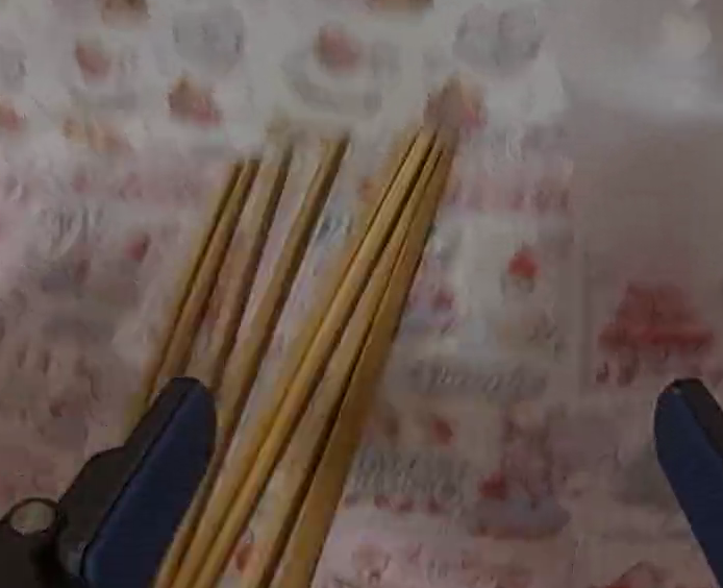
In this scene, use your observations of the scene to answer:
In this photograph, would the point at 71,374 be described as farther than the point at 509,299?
Yes

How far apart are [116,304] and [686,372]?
231 mm

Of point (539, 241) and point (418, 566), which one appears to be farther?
point (539, 241)

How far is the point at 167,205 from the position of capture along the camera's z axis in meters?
0.305

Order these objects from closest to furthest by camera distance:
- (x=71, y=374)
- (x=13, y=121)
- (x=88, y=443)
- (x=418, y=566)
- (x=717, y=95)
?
(x=717, y=95), (x=418, y=566), (x=88, y=443), (x=71, y=374), (x=13, y=121)

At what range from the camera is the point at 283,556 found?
0.186m

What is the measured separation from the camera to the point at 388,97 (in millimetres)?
283

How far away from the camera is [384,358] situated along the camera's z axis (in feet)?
0.730

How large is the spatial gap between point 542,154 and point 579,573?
180mm

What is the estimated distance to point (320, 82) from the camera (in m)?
0.283

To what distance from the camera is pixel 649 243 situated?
199 millimetres

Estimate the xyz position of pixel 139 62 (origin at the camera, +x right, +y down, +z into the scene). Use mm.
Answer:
(-113, -111, 289)

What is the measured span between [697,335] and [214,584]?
0.179 m

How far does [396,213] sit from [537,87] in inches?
3.32

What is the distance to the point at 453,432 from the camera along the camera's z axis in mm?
200

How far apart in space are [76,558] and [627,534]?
0.150 m

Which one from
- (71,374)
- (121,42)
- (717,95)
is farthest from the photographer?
(121,42)

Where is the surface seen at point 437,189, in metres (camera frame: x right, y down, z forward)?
(0.032, -0.044, 0.267)

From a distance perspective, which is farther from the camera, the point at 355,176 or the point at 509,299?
the point at 355,176

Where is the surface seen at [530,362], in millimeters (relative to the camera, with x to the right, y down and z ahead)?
(56, 24, 209)

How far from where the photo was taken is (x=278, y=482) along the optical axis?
7.94 inches

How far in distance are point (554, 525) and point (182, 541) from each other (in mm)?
116

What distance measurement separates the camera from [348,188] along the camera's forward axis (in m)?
0.284
